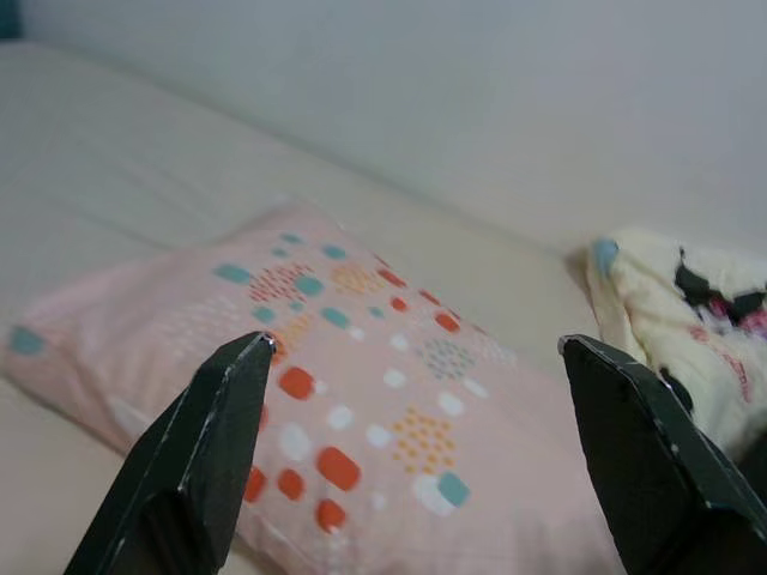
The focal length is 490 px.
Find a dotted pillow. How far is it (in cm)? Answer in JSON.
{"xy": [361, 397], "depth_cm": 41.8}
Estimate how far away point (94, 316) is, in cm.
44.1
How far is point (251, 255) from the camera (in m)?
0.503
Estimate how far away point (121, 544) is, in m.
0.060
